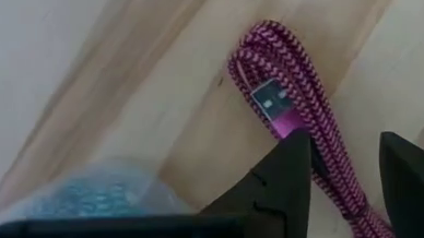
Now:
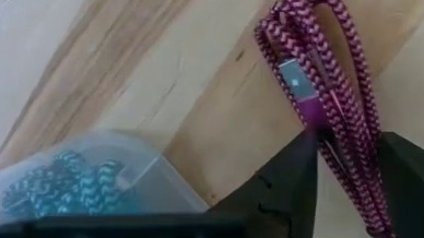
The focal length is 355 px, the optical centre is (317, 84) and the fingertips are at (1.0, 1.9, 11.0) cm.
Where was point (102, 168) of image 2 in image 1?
[104, 192]
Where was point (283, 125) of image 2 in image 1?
[258, 141]
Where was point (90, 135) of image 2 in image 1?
[89, 166]
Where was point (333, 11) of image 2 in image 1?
[291, 45]
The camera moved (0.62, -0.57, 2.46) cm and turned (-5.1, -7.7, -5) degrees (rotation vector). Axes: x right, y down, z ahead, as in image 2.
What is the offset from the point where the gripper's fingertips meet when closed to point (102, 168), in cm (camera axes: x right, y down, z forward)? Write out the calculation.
In image 1: (104, 192)
Lens distortion: small
Without the rotation = (104, 192) rotated by (5.1, 7.7, 5) degrees = (161, 137)
Shift in x = 161 − 102 = 59 px
Pixels from centre = 161 − 317 = -156 px
Depth = (focal length × move right − pixels from centre × move ahead) ÷ shift = (355 × 0.62 − (-156) × 2.46) ÷ 59 = (220.1 − (-383.76)) ÷ 59 = 603.86 ÷ 59 = 10.2 cm
Right of the camera = (x − centre x) × depth ÷ focal length = (102 − 317) × 10.2 ÷ 355 = -6.2 cm
Down from the camera = (y − centre y) × depth ÷ focal length = (168 − 84) × 10.2 ÷ 355 = 2.4 cm
Offset = (right, down, depth) − fingertips = (-6.2, 2.4, 10.2) − (1.0, 1.9, 11.0) = (-7.2, 0.5, -0.8) cm
Between the fingers? no
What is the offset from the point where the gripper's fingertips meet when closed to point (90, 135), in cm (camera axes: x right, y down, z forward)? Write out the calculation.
In image 1: (89, 166)
Lens distortion: small
Without the rotation = (89, 166) rotated by (5.1, 7.7, 5) degrees = (150, 112)
Shift in x = 150 − 90 = 60 px
Pixels from centre = 150 − 317 = -167 px
Depth = (focal length × move right − pixels from centre × move ahead) ÷ shift = (355 × 0.62 − (-167) × 2.46) ÷ 60 = (220.1 − (-410.82)) ÷ 60 = 630.92 ÷ 60 = 10.5 cm
Right of the camera = (x − centre x) × depth ÷ focal length = (90 − 317) × 10.5 ÷ 355 = -6.7 cm
Down from the camera = (y − centre y) × depth ÷ focal length = (135 − 84) × 10.5 ÷ 355 = 1.5 cm
Offset = (right, down, depth) − fingertips = (-6.7, 1.5, 10.5) − (1.0, 1.9, 11.0) = (-7.7, -0.4, -0.5) cm
Between the fingers? no
